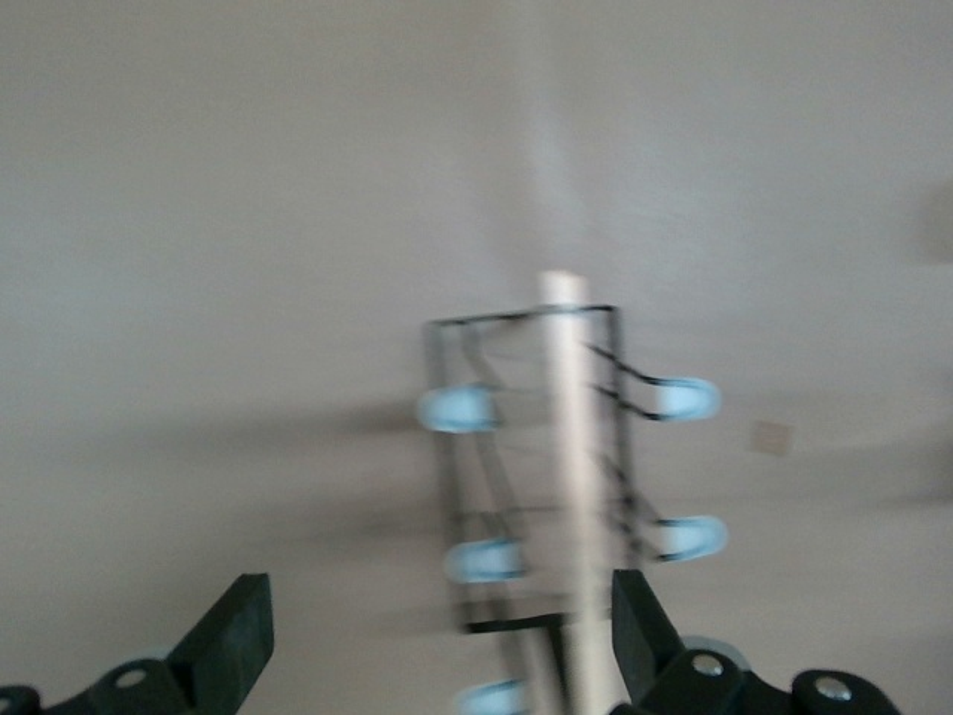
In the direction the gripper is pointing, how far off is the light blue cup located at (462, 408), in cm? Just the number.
25.3
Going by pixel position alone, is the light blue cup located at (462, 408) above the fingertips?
yes
